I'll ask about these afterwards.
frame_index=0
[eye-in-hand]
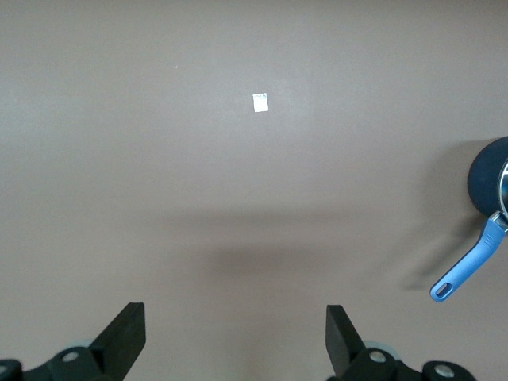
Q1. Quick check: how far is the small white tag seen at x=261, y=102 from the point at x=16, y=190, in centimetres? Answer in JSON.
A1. {"answer_cm": 49.9}

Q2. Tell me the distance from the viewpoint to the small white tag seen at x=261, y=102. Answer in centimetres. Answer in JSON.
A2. {"answer_cm": 54.9}

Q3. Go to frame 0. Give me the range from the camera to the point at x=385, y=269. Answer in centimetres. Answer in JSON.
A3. {"answer_cm": 58.5}

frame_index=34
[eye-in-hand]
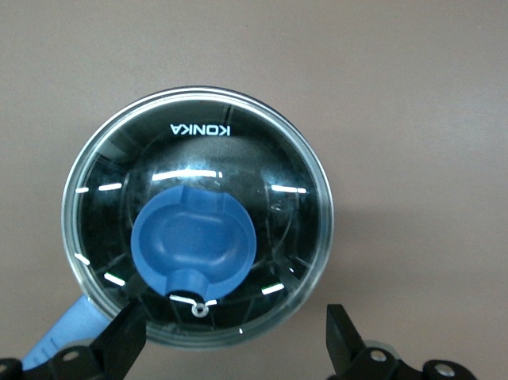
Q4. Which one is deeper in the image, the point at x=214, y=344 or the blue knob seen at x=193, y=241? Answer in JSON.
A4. {"answer": "point at x=214, y=344"}

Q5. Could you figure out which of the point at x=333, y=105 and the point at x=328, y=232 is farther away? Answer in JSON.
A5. {"answer": "point at x=333, y=105"}

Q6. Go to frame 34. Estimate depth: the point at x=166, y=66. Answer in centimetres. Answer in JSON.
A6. {"answer_cm": 27.1}

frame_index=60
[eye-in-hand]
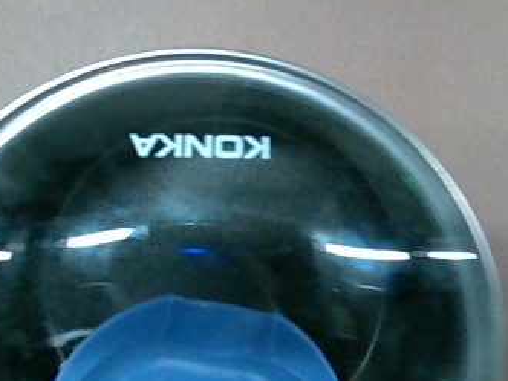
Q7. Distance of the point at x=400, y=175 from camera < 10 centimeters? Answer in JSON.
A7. {"answer": false}

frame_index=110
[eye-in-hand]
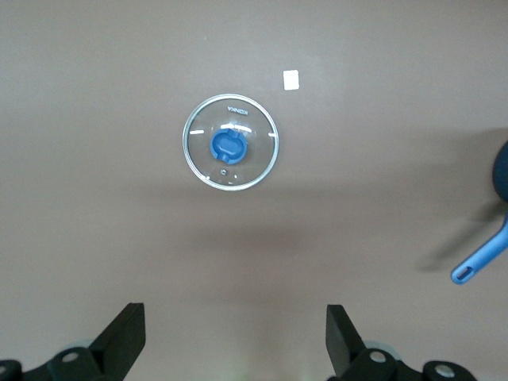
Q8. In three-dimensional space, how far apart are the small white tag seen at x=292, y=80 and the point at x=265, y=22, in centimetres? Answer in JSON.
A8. {"answer_cm": 10.2}

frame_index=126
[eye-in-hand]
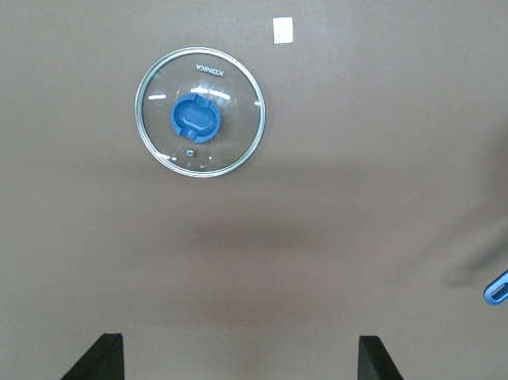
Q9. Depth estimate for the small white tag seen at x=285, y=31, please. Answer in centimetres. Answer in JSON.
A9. {"answer_cm": 50.8}

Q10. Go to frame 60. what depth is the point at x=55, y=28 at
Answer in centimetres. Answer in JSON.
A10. {"answer_cm": 25.6}

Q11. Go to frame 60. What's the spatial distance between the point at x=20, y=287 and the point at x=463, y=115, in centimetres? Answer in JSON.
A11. {"answer_cm": 19.7}

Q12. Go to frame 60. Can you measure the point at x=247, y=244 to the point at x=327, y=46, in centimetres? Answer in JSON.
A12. {"answer_cm": 12.0}

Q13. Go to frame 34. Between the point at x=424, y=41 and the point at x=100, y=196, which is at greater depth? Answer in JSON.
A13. {"answer": "point at x=424, y=41"}

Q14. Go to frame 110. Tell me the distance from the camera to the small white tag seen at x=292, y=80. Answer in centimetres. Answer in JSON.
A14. {"answer_cm": 53.1}

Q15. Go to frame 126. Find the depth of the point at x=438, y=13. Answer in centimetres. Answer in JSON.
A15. {"answer_cm": 49.9}

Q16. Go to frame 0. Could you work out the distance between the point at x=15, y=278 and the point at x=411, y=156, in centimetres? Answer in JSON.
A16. {"answer_cm": 80.4}

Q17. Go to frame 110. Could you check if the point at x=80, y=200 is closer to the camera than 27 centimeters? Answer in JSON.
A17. {"answer": false}

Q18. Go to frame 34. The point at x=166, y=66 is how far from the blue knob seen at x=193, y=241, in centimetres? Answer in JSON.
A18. {"answer_cm": 18.3}

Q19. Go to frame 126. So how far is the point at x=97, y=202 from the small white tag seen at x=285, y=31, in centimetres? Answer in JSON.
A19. {"answer_cm": 34.7}

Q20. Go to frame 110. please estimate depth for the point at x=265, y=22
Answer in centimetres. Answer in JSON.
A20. {"answer_cm": 51.1}

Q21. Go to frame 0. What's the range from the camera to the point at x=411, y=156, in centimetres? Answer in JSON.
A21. {"answer_cm": 55.4}

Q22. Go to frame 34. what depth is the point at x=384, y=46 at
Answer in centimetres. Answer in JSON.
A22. {"answer_cm": 28.6}

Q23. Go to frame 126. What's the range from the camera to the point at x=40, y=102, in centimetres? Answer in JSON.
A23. {"answer_cm": 53.5}

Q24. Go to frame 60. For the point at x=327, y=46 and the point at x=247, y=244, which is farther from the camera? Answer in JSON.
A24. {"answer": "point at x=327, y=46"}

